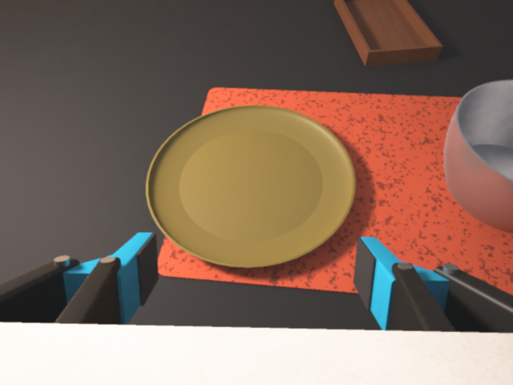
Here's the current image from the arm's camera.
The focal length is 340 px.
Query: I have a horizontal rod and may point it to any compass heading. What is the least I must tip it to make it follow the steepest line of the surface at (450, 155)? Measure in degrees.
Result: 79 degrees
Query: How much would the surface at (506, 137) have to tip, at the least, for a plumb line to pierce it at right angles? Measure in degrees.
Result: 66 degrees
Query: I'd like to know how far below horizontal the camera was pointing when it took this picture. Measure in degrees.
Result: 53 degrees
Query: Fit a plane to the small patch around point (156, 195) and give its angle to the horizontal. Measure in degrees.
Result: 24 degrees
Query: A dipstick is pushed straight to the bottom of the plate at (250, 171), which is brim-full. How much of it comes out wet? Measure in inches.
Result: 0.4 in
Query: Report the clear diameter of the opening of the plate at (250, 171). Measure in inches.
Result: 6.2 in
